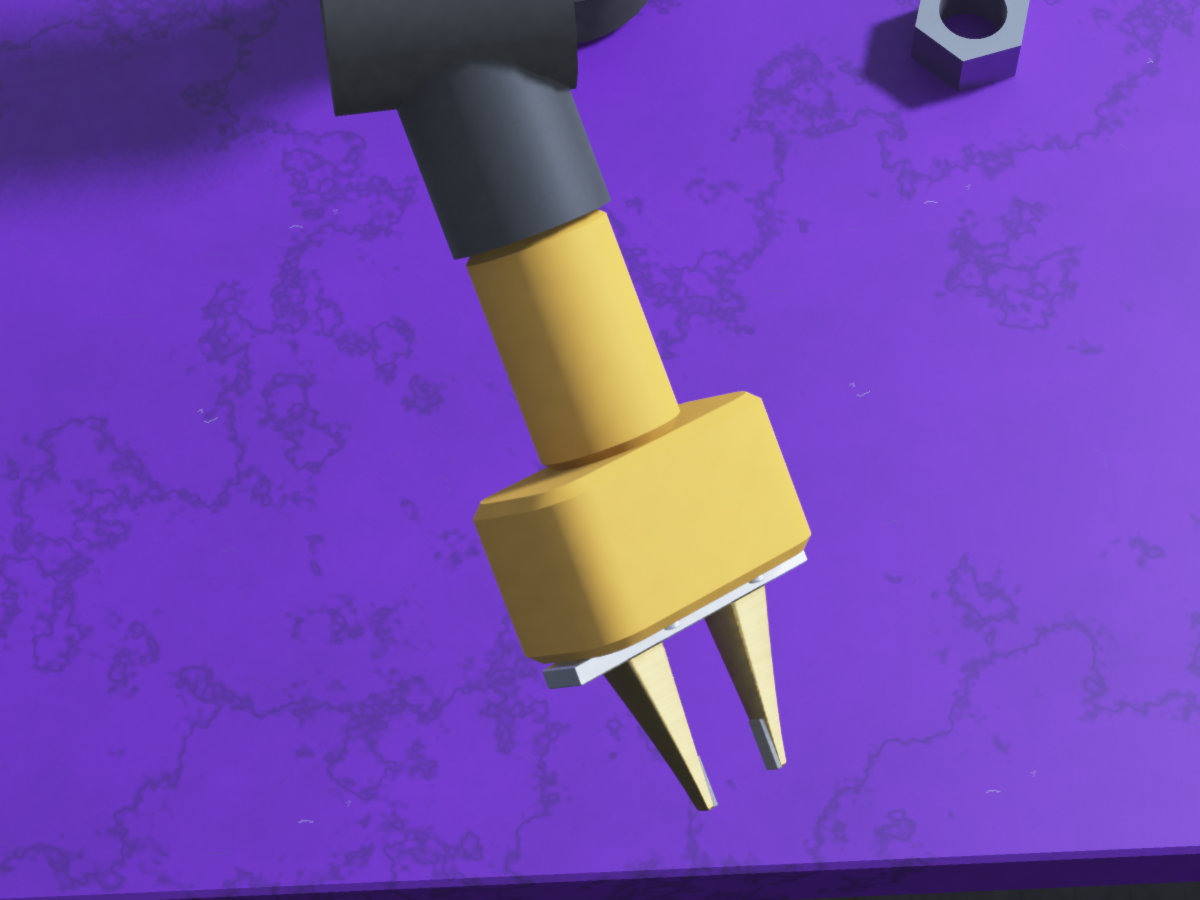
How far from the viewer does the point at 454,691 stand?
1.252 meters

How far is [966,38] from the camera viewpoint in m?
1.348

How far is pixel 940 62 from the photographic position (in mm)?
1355

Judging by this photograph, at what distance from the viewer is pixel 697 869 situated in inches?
48.20

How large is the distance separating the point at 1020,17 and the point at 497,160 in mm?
386

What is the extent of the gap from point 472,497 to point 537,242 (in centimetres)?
27.1

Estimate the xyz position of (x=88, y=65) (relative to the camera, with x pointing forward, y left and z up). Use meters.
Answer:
(1.363, 0.185, 0.139)

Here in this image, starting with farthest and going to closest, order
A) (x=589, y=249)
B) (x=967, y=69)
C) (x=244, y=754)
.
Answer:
1. (x=967, y=69)
2. (x=244, y=754)
3. (x=589, y=249)

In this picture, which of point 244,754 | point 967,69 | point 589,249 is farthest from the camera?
point 967,69

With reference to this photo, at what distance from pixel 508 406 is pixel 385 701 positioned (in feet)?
0.387

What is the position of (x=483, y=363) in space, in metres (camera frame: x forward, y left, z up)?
(1.309, 0.041, 0.030)

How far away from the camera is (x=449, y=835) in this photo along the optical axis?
1.228 meters

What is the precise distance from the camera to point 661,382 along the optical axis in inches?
41.04

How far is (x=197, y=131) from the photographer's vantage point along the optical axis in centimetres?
135.1

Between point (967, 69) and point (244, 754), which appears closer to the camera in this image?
point (244, 754)

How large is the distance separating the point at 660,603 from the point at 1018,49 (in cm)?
39.5

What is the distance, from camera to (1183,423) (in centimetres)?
130.1

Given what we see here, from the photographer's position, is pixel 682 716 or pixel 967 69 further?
pixel 967 69

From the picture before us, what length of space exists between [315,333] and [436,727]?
0.155m

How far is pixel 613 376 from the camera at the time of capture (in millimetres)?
1031

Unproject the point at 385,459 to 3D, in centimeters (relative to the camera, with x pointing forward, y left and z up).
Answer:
(129.1, 7.4, -0.3)

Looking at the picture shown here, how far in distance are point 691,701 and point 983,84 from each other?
0.266 meters
